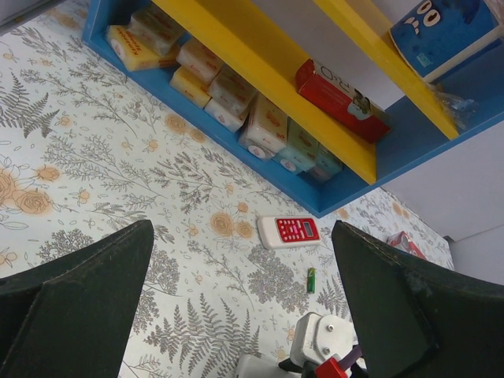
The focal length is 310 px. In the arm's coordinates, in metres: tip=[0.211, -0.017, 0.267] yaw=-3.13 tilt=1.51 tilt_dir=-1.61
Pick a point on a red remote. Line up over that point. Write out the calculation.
Red remote: at (289, 231)
Going straight down, the gripper lands at: (100, 322)
Error right in the image ≈ 0.254 m
Error up in the image ≈ 0.174 m
Image right, in the arm's axes = (cos(yaw), sin(yaw)) = (cos(-3.13), sin(-3.13)) = (-1.000, -0.012)
Image up, in the arm's axes = (-sin(yaw), cos(yaw)) = (0.012, -1.000)
Move = error right × image right + error up × image up = 0.254 × (-1.000, -0.012) + 0.174 × (0.012, -1.000) = (-0.252, -0.177) m
New position = tip + move = (0.211, -0.017) + (-0.252, -0.177) = (-0.041, -0.194) m
Distance to move = √((-0.252)² + (-0.177)²) = 0.308 m
Lined up before moving (within 0.02 m)? 0.308 ≥ 0.02, so no
